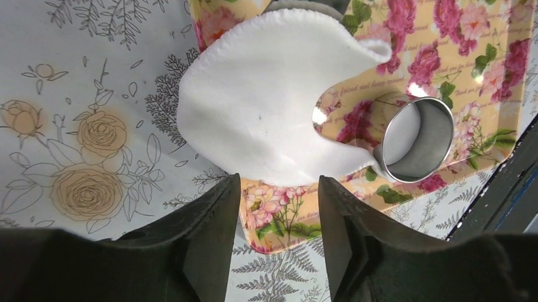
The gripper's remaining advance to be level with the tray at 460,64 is 0.14 m.
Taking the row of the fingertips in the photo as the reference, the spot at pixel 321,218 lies below it.
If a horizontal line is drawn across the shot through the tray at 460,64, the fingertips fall below it.
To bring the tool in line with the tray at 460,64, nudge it right.
